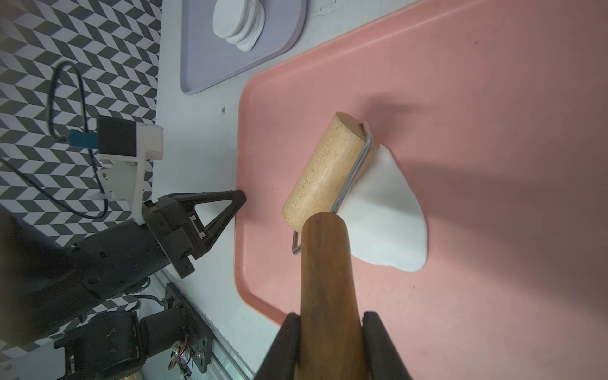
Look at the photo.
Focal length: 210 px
Identify the one closer to the camera: the dough seen at <388, 217> or the spot at pixel <121, 326>.
Answer:
The dough seen at <388, 217>.
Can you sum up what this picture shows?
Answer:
A robot's gripper is holding a brown wooden handle, with a tan roller on a metal frame resting on a white, dough-like piece on a pink surface, while another black robot gripper is off to the left.
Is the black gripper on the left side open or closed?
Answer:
Open
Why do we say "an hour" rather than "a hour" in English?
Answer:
The h in "hour" is silent, so the word starts with a vowel sound and takes "an".
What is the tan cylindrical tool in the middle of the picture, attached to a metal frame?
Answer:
Roller
I need to know which of the spot at pixel <178, 121> and the spot at pixel <550, 90> is farther from the camera.
Answer:
The spot at pixel <178, 121>.
